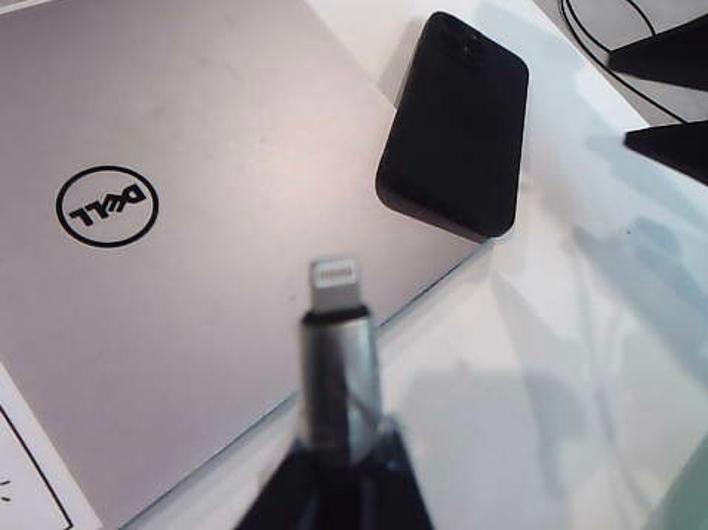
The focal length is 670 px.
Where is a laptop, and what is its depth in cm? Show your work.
Pixel: (157, 141)
Endpoints: (2, 15), (293, 389)
Apparent span = √((293 − 2)² + (389 − 15)²) = 474 px
True span ≈ 22.4 cm
Depth = focal length × true span ÷ apparent span = 670 × 22.4 ÷ 474 = 31.7 cm
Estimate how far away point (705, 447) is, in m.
0.37
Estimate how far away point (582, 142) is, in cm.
46.4
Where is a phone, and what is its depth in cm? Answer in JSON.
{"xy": [451, 160], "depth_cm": 37.2}
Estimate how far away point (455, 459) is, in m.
0.32
